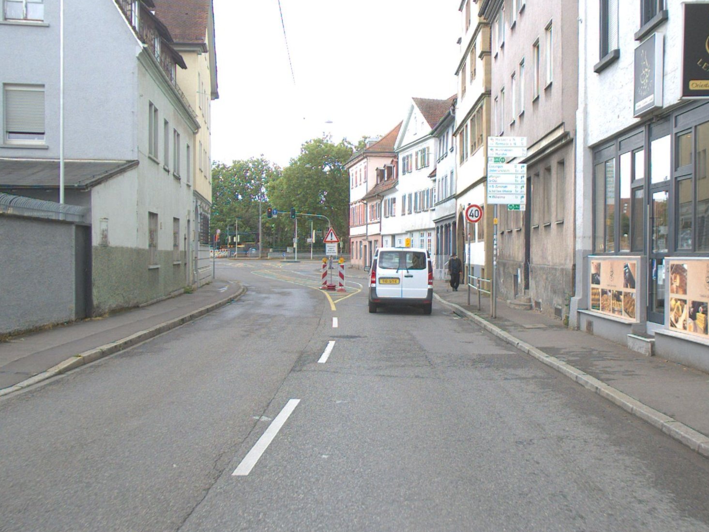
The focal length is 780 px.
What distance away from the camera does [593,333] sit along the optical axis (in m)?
15.4

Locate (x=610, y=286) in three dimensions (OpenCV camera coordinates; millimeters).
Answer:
(4905, 372, 14750)

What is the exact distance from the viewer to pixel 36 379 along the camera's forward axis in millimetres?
10748

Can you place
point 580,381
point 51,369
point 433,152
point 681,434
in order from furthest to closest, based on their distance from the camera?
point 433,152 → point 51,369 → point 580,381 → point 681,434

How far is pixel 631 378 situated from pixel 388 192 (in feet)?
197

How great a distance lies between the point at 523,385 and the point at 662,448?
11.4ft

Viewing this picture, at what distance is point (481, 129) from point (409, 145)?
1163 inches

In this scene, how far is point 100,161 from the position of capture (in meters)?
22.3

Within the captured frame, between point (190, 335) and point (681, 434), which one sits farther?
point (190, 335)

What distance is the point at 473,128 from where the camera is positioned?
35.7 m

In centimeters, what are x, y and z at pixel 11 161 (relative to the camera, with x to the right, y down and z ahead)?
(-939, -272, 2204)

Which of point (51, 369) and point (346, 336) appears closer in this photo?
point (51, 369)

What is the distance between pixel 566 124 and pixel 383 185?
57.3 metres

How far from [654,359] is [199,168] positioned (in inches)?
1187

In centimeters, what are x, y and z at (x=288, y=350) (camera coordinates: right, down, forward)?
(-113, 139, 1353)

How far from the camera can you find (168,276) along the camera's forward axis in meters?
28.4

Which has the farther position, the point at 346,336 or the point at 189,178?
the point at 189,178

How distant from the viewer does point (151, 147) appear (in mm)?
25135

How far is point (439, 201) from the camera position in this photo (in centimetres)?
5251

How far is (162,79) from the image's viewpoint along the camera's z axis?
84.2 ft

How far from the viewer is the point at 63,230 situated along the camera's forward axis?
16831mm

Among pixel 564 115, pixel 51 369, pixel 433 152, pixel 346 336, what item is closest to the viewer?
pixel 51 369

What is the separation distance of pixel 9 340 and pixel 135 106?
401 inches
